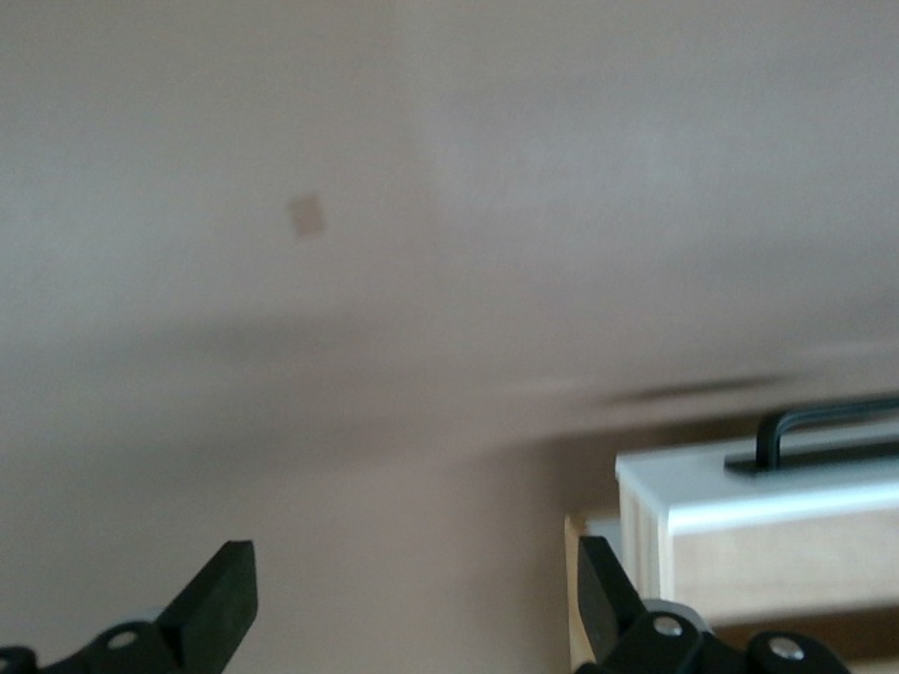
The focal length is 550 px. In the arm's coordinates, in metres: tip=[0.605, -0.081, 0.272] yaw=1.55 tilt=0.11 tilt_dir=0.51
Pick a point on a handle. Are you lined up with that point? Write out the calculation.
Handle: at (791, 417)
Spot straight below the gripper: (421, 356)
Gap right in the picture: about 0.224 m
Gap up in the picture: about -0.018 m
Picture right, in the arm's axes = (cos(yaw), sin(yaw)) = (cos(1.55), sin(1.55)) = (0.021, 1.000)
Picture up, in the arm's axes = (-sin(yaw), cos(yaw)) = (-1.000, 0.021)
Move = gap right * picture right + gap up * picture up = 0.224 * (0.021, 1.000) + (-0.018) * (-1.000, 0.021) = (0.023, 0.224) m
Target = tip + move = (0.605, -0.081) + (0.023, 0.224) = (0.628, 0.143) m
Length of the move = sqrt(0.023^2 + 0.224^2) = 0.225 m
Lined up (within 0.02 m)? 0.225 >= 0.02, so no
